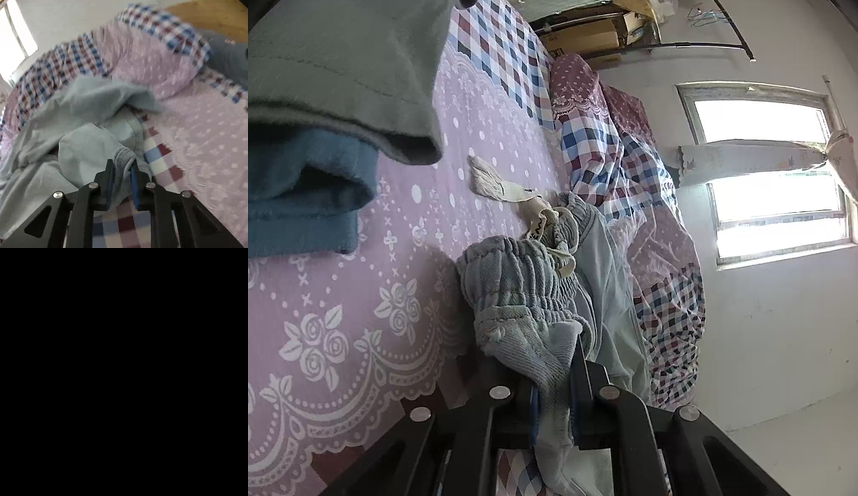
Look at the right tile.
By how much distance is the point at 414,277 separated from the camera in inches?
4.09

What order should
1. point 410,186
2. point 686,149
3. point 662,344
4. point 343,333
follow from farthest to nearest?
point 686,149 > point 662,344 > point 410,186 > point 343,333

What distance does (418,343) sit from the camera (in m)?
0.096

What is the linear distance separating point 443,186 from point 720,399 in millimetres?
1723

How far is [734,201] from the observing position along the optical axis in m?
1.099

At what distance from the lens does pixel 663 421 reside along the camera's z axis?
0.194 feet

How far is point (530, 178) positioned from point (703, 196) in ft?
3.523

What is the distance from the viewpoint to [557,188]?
1.409 feet

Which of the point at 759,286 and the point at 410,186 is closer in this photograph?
the point at 410,186

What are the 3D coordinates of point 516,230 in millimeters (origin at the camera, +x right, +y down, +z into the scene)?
(-37, -19, 262)

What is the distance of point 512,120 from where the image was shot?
0.297 metres

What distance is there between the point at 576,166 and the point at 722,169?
0.826m

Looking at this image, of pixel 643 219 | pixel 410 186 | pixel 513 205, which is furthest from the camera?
pixel 643 219

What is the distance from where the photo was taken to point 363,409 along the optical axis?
0.060 metres

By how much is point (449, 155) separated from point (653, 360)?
76.6cm

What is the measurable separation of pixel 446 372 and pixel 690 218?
4.049ft

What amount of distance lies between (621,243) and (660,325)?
0.312 metres

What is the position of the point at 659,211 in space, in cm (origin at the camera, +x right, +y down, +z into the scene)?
(30.8, -11.1, 70.8)

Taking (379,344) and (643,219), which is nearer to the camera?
(379,344)

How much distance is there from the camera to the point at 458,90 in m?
0.181

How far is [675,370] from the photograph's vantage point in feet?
2.586

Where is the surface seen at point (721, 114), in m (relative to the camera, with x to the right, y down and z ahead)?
(0.858, -0.715, 1.003)

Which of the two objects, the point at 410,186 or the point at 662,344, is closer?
the point at 410,186
